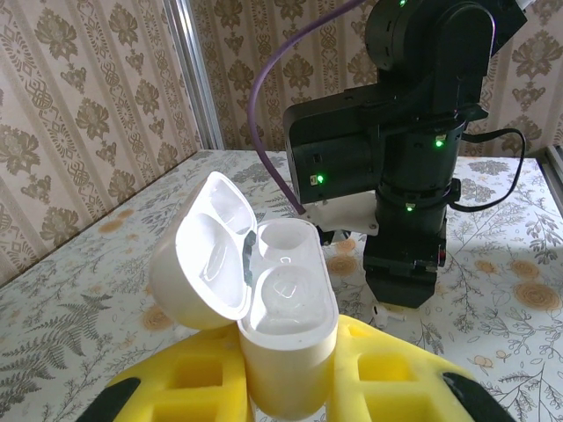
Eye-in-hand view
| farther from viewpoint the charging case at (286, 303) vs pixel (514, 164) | Pixel (514, 164) |
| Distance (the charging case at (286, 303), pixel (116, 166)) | 67.6 centimetres |
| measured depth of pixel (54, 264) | 51.3 centimetres |
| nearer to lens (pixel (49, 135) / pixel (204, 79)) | Pixel (49, 135) |
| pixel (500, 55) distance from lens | 57.5 centimetres |
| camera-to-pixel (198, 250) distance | 7.0 centimetres |
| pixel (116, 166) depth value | 65.9 centimetres |
